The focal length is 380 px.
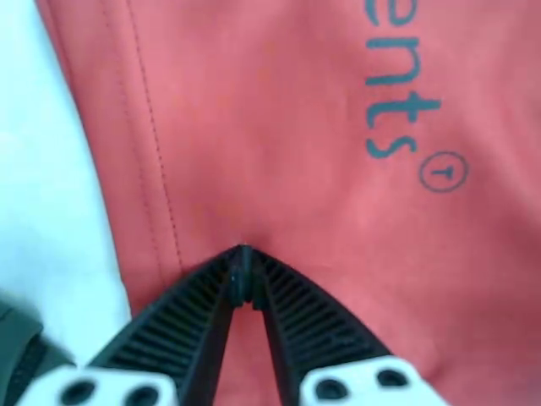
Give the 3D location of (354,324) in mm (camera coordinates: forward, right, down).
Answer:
(87, 19, 27)

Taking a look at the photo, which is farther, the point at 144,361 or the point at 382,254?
the point at 382,254

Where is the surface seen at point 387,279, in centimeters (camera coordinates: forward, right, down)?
(13.2, 4.1, 2.6)

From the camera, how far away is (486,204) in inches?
4.98

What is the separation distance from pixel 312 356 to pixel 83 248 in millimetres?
88

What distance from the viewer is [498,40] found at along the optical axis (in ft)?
0.380

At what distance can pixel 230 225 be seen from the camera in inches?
4.65

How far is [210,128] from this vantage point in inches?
4.34

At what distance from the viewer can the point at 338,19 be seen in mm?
110

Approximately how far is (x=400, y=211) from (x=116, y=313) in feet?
0.338

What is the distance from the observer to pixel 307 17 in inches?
4.31

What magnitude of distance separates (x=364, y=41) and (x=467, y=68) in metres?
0.033

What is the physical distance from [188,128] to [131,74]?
2.0 cm

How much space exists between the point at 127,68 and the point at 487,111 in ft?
0.351

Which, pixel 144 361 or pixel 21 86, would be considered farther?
pixel 21 86

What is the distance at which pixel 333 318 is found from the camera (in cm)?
8.9

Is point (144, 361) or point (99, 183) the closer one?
point (144, 361)

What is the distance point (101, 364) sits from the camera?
0.075 meters

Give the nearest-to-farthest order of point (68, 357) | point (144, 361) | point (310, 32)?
point (144, 361)
point (310, 32)
point (68, 357)

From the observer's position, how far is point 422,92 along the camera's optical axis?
0.116 metres

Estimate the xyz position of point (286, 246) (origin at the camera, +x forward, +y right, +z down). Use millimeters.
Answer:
(122, 5, 14)

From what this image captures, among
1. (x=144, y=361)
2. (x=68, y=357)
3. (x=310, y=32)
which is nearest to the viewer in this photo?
(x=144, y=361)

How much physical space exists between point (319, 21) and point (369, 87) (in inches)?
0.94
